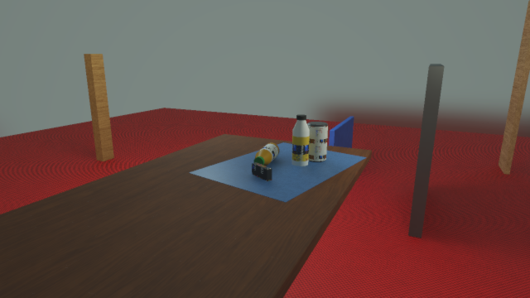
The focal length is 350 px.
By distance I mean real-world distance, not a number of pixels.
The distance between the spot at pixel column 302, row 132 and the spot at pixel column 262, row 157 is 6in.
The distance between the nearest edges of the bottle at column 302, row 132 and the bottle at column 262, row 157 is 2in.
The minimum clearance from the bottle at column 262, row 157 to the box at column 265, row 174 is 1in.
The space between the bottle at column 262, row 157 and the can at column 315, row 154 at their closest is 3in.
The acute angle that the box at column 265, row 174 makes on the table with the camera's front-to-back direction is 37°.
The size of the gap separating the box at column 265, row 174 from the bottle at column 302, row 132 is 6in.
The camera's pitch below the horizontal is 15°.
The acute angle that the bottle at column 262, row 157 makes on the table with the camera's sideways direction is 73°.
